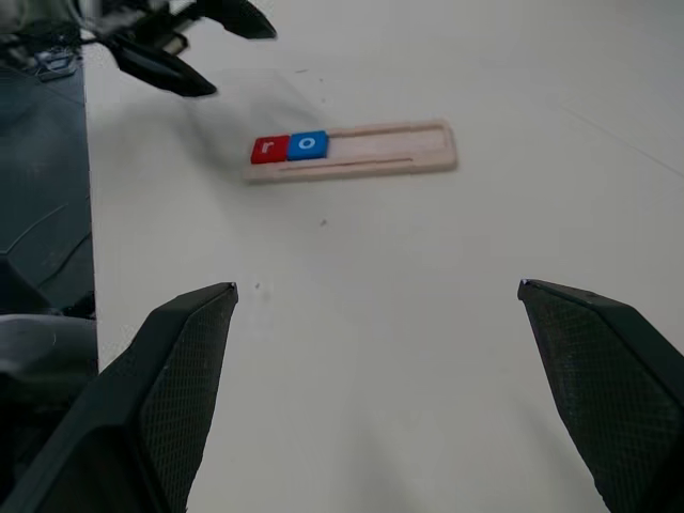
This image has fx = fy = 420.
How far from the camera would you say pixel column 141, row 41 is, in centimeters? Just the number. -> 33.1
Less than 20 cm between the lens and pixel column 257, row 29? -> no
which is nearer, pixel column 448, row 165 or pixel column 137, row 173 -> pixel column 448, row 165
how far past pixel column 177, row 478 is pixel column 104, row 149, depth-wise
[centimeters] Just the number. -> 34.5
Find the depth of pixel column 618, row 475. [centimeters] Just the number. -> 6.7
